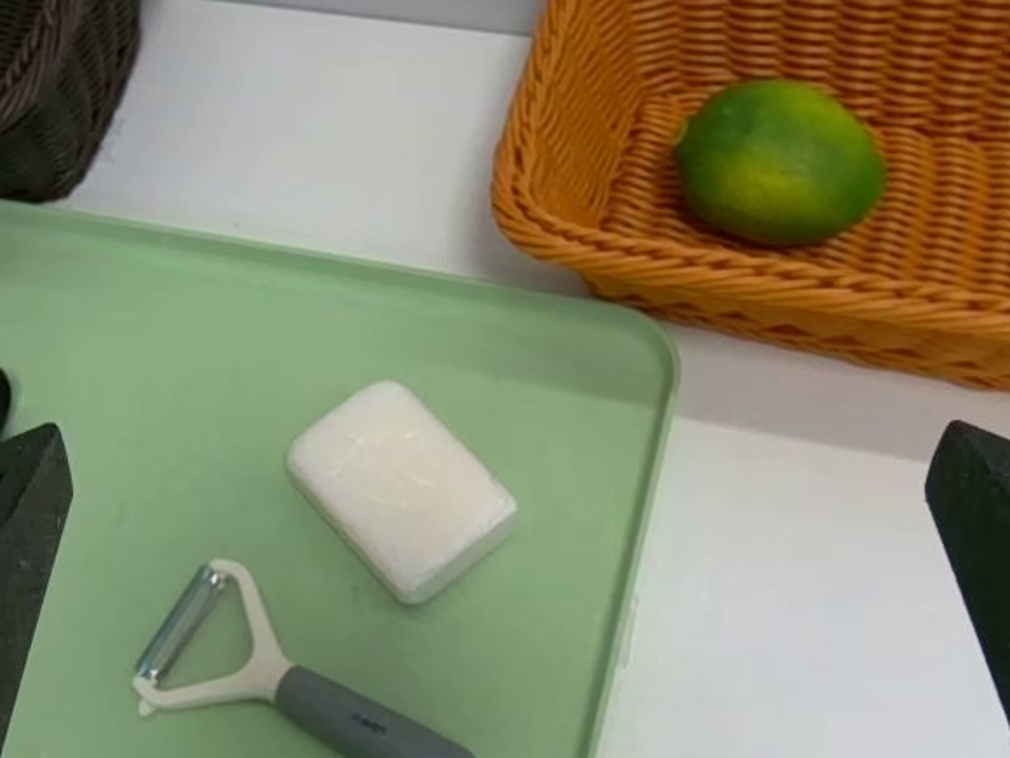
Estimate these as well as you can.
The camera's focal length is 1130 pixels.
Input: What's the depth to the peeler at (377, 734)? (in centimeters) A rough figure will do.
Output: 42 centimeters
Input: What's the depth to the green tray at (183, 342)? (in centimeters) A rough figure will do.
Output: 53 centimeters
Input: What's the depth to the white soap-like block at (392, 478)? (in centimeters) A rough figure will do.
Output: 46 centimeters
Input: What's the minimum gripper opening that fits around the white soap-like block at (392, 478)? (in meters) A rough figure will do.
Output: 0.06 meters
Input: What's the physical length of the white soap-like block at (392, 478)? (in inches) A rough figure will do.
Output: 3 inches
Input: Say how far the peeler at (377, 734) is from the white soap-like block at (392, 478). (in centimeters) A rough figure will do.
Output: 10 centimeters
